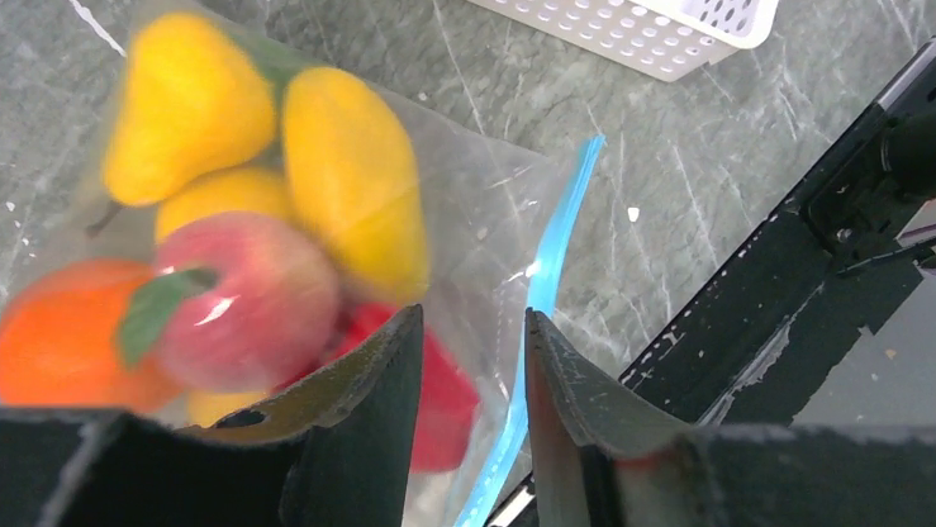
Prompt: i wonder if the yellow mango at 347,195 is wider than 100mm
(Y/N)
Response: N

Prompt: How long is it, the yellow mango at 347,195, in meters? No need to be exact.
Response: Roughly 0.11m at its longest.

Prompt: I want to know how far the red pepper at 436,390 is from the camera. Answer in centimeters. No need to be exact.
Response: Roughly 24cm.

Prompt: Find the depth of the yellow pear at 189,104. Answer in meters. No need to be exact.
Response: Roughly 0.22m from the viewpoint.

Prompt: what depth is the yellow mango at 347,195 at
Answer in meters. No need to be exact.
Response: Around 0.24m.

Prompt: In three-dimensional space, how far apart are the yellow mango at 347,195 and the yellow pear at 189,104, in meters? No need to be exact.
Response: Estimated: 0.07m.

